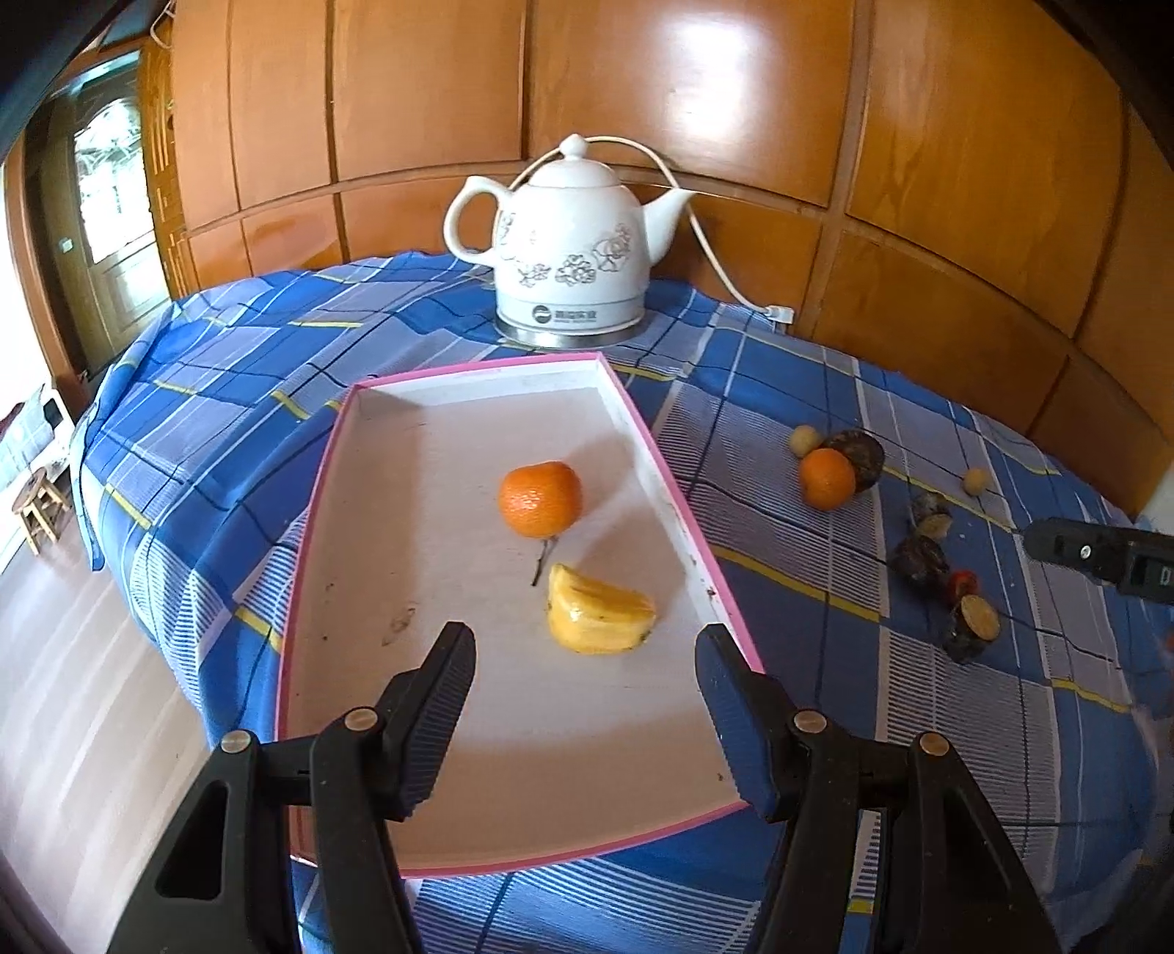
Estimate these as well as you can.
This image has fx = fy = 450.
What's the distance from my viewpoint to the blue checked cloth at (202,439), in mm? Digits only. 294
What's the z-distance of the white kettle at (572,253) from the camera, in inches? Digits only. 13
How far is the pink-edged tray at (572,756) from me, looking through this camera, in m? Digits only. 0.16
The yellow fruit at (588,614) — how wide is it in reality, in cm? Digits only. 3
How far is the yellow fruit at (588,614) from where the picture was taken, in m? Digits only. 0.17
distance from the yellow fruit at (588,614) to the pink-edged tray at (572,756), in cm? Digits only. 6
